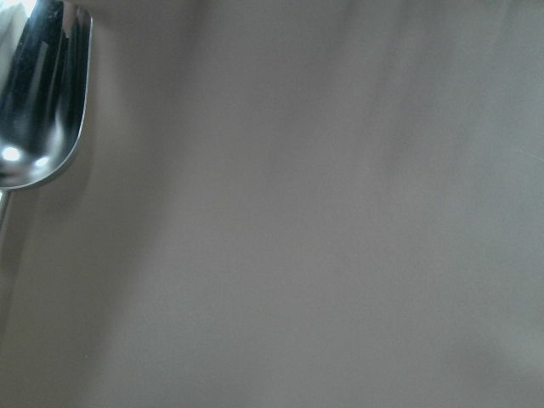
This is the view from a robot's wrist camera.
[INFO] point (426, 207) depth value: 0.334 m
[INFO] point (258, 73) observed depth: 0.312 m
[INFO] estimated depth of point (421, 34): 0.318 m
